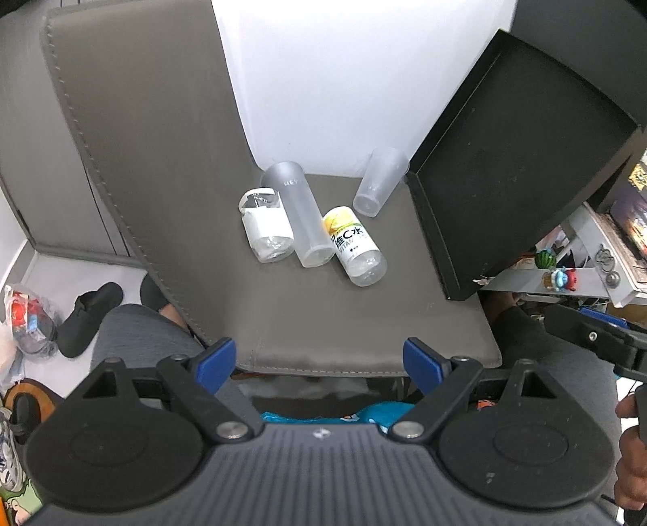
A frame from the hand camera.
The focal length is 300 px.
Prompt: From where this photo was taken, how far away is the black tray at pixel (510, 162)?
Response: 39.0 cm

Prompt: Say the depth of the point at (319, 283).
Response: 45.0 cm

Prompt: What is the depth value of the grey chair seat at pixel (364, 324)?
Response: 42.0 cm

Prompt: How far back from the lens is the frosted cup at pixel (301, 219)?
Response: 46.3 cm

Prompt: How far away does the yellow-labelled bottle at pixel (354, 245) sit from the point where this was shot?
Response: 44.0 cm

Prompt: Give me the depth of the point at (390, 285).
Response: 46.7 cm

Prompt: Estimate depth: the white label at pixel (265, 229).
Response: 42.5 cm

